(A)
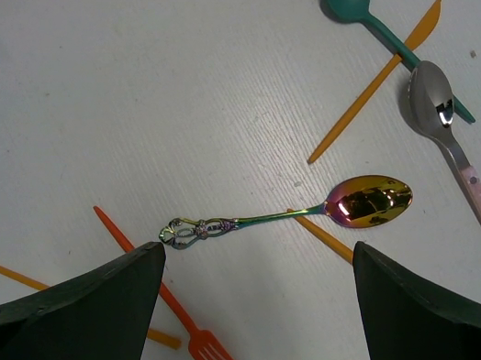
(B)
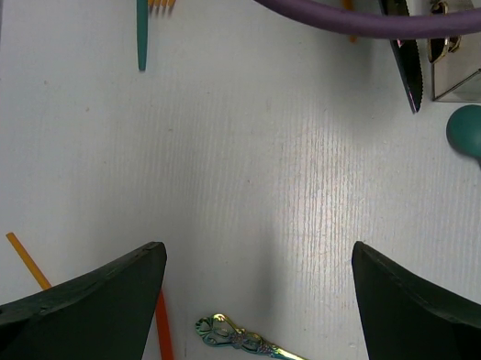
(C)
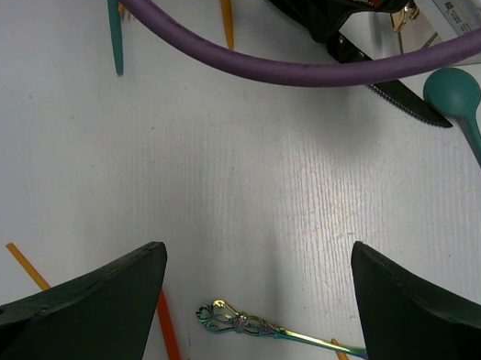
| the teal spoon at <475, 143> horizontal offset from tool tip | Right 7 in |
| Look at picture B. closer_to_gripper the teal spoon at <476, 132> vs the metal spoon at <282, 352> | The metal spoon |
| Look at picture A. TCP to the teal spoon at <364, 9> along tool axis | 10 in |
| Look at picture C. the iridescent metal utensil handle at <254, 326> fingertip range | 6 in |
